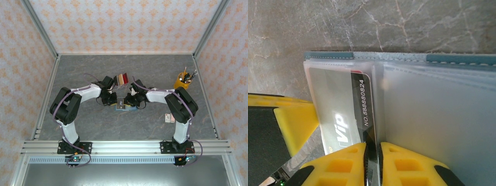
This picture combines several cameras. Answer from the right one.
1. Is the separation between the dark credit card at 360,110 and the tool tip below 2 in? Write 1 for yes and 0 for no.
1
